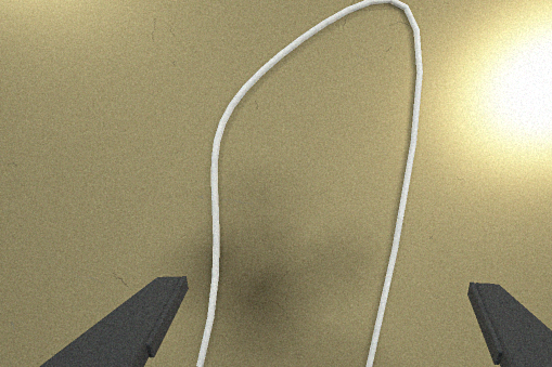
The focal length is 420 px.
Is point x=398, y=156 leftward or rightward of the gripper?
Right
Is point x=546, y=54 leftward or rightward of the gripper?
Right
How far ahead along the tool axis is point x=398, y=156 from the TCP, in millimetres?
106 mm
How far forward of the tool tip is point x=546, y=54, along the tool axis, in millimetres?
150 mm
